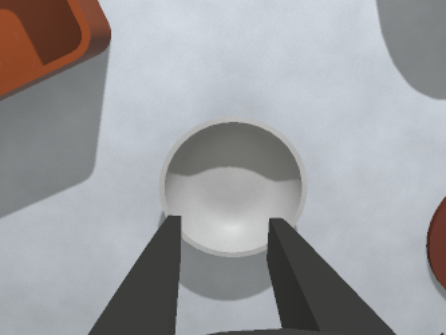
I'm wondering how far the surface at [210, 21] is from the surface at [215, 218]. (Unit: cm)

11.4

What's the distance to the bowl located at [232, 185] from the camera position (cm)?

26.7

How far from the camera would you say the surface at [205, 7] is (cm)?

23.9

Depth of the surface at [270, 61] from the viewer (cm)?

24.9

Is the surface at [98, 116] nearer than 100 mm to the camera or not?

no

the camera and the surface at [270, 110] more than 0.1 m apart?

yes

